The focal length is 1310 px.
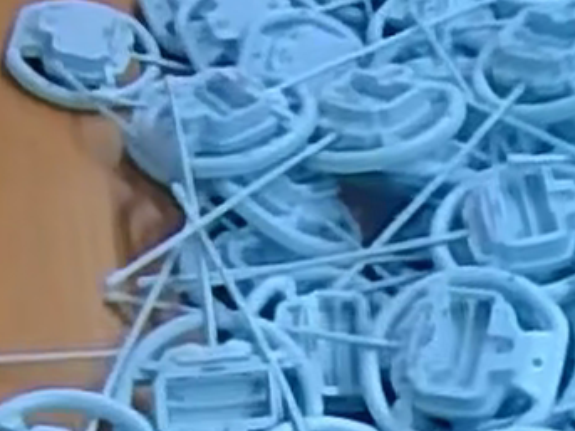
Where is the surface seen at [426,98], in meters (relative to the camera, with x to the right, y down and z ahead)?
(0.082, -0.069, 0.772)

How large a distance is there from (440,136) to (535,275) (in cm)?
11.9

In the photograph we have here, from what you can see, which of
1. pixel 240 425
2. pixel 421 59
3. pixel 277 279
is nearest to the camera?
pixel 240 425

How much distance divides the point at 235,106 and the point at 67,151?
116mm

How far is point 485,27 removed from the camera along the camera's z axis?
83.8 cm

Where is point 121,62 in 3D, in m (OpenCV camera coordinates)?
(-0.107, -0.099, 0.843)

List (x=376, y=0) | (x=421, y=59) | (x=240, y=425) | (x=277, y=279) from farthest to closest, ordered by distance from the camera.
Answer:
(x=376, y=0), (x=421, y=59), (x=277, y=279), (x=240, y=425)

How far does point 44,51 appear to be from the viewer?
832mm

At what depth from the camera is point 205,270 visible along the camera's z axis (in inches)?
27.77

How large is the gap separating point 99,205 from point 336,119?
147 mm

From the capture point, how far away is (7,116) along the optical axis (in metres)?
0.82

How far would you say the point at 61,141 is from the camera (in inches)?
31.76

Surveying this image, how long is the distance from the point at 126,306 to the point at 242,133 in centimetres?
11.7

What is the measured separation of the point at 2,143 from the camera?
0.80 m

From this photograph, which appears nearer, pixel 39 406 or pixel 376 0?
pixel 39 406

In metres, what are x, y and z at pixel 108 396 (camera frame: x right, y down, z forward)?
(-0.089, 0.090, 0.655)

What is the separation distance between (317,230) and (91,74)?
0.18 m

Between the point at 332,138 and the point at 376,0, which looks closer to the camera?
the point at 332,138

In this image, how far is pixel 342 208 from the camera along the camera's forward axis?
770mm

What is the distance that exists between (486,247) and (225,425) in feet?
0.55

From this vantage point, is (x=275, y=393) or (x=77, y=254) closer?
(x=275, y=393)

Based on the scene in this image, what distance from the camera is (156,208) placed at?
0.81m

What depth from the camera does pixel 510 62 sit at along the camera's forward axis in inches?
30.59
